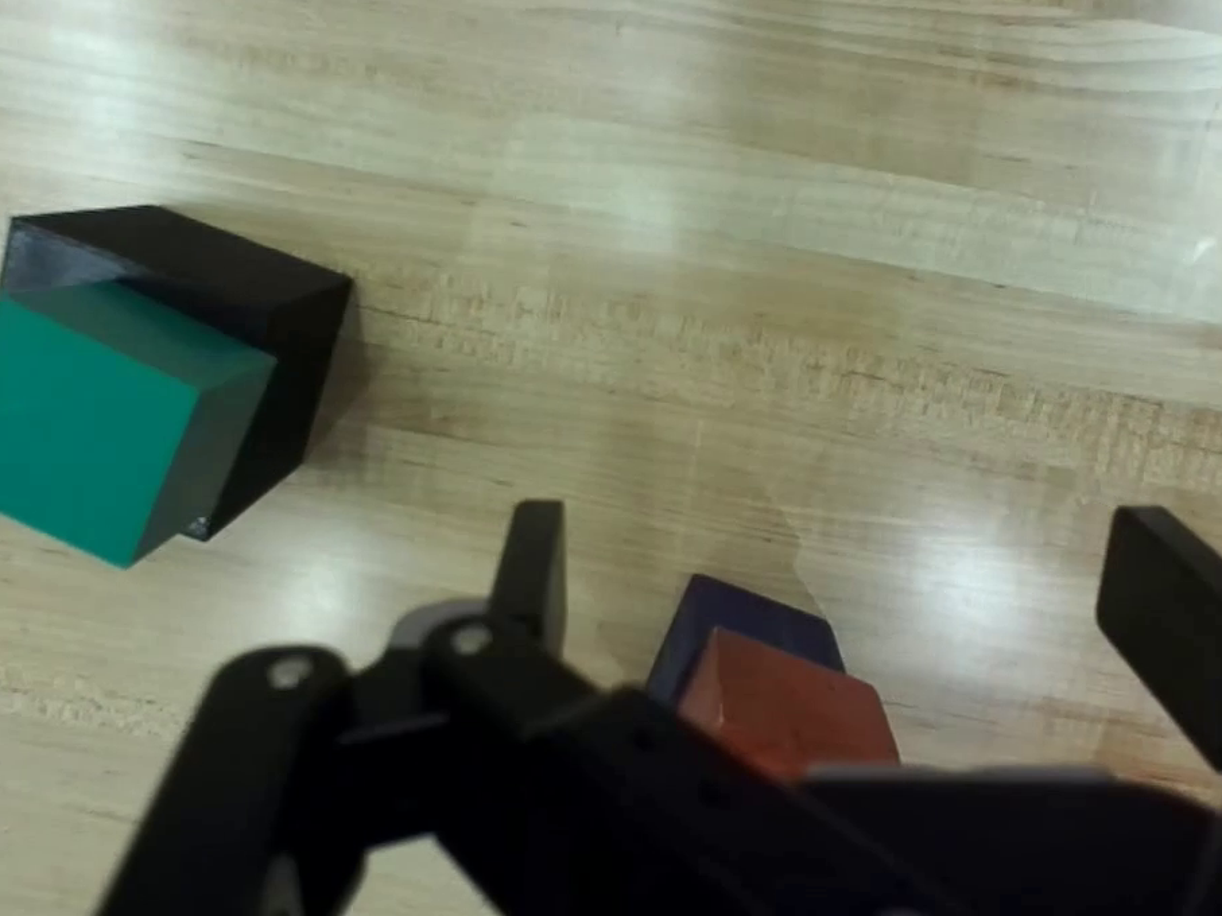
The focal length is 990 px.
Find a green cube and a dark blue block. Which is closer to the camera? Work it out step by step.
Green cube: at (112, 392), depth ≈ 20.4 cm
Dark blue block: at (717, 604), depth ≈ 31.2 cm
Compare the depths: 20.4 < 31.2
Closer: green cube
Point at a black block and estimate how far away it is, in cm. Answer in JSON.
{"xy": [239, 284], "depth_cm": 25.5}
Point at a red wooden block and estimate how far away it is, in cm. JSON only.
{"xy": [795, 715], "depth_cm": 24.5}
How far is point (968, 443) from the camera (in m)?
0.31
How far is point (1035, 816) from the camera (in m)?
0.09
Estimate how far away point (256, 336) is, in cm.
24.6
